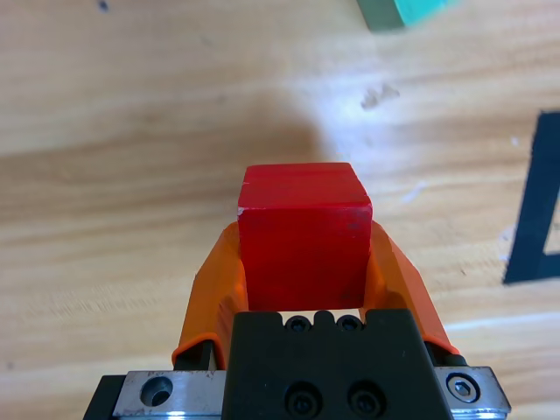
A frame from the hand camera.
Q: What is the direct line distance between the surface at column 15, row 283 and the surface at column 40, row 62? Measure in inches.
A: 4.9
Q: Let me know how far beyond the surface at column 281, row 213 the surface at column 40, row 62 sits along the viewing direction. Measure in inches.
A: 1.6
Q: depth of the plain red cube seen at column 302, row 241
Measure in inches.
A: 4.3
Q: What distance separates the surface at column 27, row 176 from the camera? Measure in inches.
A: 6.6
